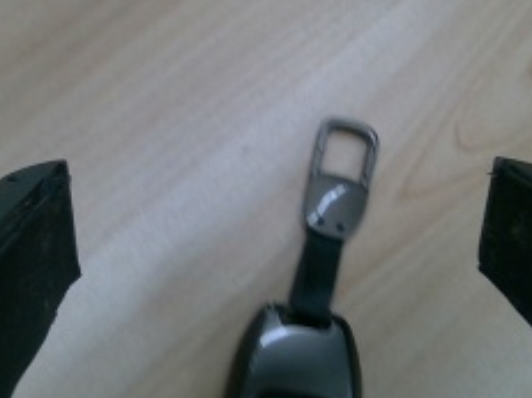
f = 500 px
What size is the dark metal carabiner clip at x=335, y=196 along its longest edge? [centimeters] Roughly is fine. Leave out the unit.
4
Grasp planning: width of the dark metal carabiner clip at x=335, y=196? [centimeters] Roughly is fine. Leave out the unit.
2
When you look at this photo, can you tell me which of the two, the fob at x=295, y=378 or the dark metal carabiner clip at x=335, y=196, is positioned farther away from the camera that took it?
dark metal carabiner clip
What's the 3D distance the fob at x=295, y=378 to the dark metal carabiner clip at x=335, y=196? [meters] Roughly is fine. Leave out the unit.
0.06
